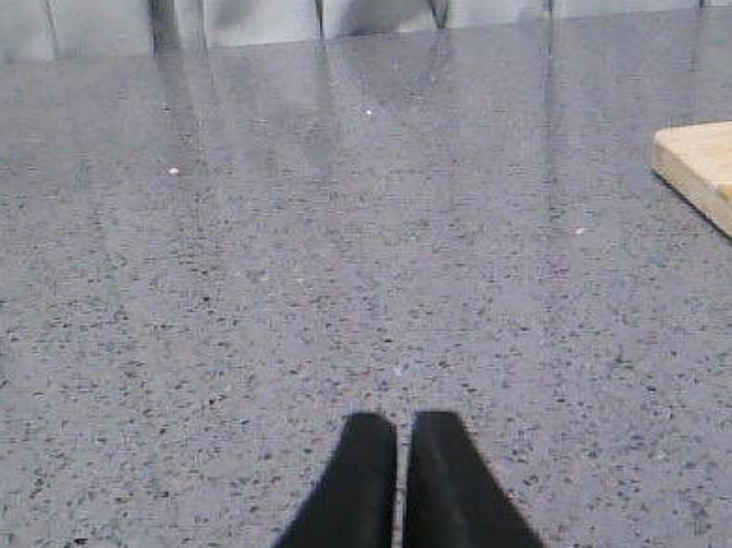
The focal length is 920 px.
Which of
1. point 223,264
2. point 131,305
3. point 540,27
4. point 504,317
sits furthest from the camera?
point 540,27

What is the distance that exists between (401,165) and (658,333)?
18.9 centimetres

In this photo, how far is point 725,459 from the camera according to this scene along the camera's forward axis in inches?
9.54

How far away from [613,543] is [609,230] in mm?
173

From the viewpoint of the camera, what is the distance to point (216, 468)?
0.849 feet

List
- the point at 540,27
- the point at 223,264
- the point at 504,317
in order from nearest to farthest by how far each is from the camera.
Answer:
the point at 504,317 < the point at 223,264 < the point at 540,27

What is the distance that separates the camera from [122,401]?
292 millimetres

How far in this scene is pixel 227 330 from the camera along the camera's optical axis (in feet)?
1.06

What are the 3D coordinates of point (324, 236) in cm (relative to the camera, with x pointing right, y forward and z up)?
(-1.7, 38.7, 1.6)

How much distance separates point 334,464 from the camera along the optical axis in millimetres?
98

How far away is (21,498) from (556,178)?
0.873ft

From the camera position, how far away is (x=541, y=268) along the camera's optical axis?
344 millimetres

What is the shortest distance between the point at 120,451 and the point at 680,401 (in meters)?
0.16

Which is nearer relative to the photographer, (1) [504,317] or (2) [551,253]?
(1) [504,317]

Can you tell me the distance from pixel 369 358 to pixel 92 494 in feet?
0.30

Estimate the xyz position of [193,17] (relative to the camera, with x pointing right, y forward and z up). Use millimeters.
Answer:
(-132, 704, 197)

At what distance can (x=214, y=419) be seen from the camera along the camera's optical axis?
27.9cm

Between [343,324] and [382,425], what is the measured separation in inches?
8.32

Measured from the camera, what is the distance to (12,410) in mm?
294

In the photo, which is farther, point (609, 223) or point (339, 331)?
point (609, 223)

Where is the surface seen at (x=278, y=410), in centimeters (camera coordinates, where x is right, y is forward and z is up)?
(-2.6, 28.0, -4.1)

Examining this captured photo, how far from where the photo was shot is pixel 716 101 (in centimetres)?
50.4

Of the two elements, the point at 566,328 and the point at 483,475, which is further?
the point at 566,328
